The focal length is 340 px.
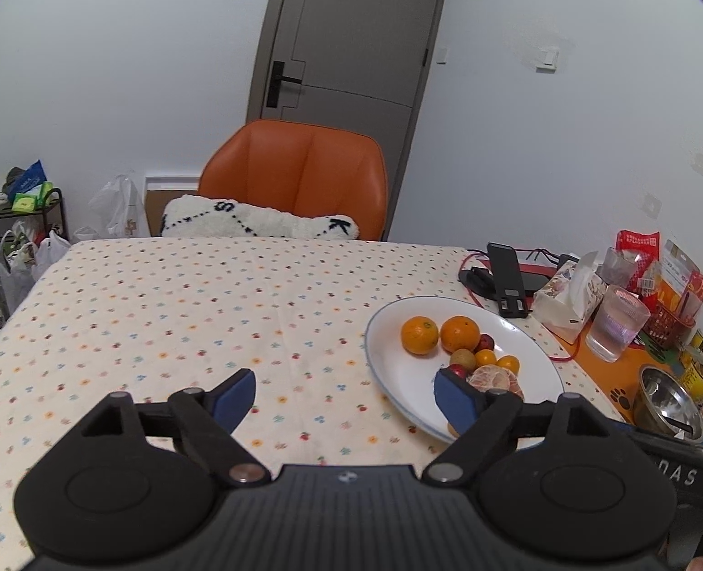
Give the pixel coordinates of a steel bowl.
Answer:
(666,408)

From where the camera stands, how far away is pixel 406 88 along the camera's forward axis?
1.567 m

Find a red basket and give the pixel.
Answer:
(666,326)

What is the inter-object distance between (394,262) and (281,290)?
0.669ft

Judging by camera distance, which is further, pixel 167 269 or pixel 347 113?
pixel 347 113

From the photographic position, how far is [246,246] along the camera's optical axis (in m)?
0.481

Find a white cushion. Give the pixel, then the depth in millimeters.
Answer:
(259, 222), 733 millimeters

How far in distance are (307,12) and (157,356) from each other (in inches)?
65.27

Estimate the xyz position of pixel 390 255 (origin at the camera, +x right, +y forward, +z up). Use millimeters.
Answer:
(64, 551, 48)

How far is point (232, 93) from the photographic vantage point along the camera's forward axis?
1.347m

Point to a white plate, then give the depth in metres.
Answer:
[398, 354], 0.325 metres

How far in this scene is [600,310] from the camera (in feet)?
1.370

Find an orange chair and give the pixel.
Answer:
(296,176)

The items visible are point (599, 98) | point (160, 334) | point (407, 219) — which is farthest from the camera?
point (407, 219)

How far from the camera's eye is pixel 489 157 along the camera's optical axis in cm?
119.6

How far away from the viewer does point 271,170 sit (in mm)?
803

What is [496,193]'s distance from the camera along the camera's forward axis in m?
1.184

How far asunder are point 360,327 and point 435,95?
62.33 inches

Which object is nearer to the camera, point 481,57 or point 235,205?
point 235,205

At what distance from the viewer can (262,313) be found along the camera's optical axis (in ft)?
1.152

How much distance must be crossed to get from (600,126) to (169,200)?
5.814ft

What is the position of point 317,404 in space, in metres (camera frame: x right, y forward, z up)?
(-0.028, 0.265, -0.097)
